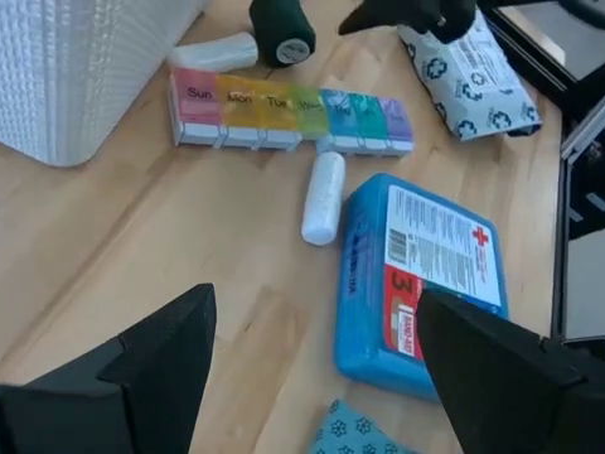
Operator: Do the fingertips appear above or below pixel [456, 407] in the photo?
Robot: above
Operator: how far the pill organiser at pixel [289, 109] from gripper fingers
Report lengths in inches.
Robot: 9.7 in
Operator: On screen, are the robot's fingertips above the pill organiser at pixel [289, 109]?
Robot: no
